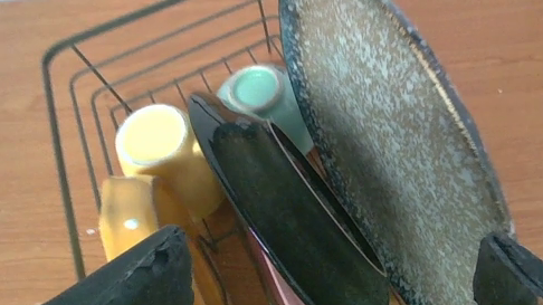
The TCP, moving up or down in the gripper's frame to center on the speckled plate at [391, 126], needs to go 6.5cm down.
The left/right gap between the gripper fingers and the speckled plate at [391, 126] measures 3.4cm right.
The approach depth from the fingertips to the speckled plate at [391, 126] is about 15.6cm.
